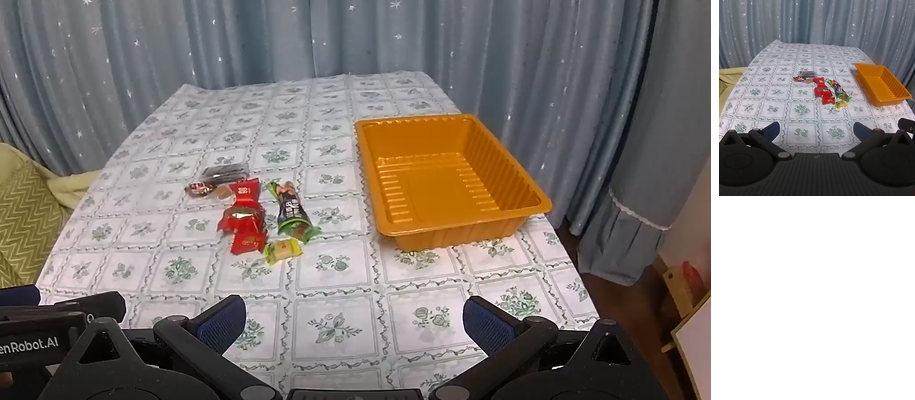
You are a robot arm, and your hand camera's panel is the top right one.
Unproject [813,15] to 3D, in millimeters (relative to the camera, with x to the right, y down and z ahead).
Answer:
(-23, -655, 717)

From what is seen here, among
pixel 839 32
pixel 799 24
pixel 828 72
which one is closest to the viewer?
pixel 828 72

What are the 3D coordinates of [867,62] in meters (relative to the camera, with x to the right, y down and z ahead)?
(0.357, -0.252, 0.708)

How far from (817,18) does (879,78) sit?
649 millimetres

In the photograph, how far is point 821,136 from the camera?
314 mm

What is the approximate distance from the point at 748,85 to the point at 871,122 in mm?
527

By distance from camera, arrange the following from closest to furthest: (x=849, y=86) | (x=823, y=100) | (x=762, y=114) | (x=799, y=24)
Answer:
(x=762, y=114), (x=823, y=100), (x=849, y=86), (x=799, y=24)

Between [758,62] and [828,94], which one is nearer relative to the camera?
[828,94]

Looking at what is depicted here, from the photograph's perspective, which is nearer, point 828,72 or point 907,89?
point 828,72

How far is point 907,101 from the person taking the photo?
1132mm

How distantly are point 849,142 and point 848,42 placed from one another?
910 millimetres

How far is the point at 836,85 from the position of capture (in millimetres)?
455

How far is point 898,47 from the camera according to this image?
3.243 ft

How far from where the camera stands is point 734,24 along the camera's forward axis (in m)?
0.668

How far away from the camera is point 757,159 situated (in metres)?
0.051

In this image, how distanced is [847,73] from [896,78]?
0.861ft

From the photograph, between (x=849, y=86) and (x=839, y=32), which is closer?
(x=849, y=86)

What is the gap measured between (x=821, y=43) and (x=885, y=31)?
0.667 meters

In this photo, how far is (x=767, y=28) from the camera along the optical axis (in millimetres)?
773

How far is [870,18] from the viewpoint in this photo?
0.786 metres

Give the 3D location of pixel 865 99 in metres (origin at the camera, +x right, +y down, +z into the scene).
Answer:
(0.202, 0.007, 0.438)

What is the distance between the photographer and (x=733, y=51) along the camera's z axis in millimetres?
869

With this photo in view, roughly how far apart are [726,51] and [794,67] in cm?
93.9
